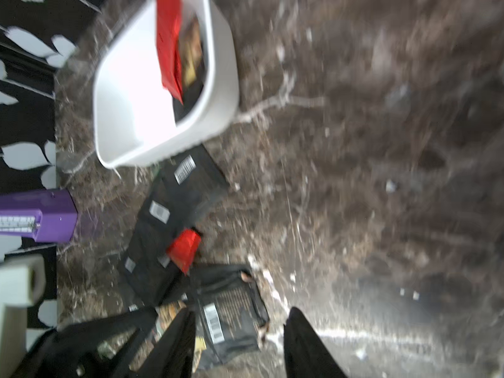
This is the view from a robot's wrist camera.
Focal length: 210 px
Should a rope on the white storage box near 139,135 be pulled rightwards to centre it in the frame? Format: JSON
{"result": "yes"}
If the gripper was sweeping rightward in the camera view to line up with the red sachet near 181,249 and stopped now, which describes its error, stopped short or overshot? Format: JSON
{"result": "overshot"}
